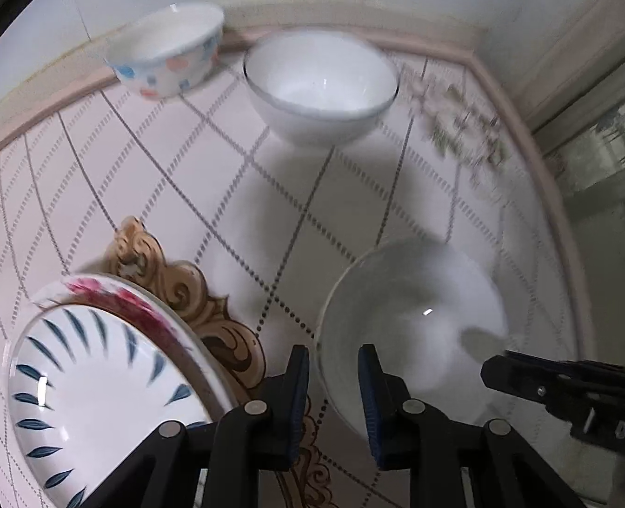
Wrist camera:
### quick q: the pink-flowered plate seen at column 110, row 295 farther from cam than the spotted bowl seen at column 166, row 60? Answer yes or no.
no

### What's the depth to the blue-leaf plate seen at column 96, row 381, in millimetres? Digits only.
133

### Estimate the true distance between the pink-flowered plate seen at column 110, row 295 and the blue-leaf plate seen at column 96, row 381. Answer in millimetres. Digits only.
64

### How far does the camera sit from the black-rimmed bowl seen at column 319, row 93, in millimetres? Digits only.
237

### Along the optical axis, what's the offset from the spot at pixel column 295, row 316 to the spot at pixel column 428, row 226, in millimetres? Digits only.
31

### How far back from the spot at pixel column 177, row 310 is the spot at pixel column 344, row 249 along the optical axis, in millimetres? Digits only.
26

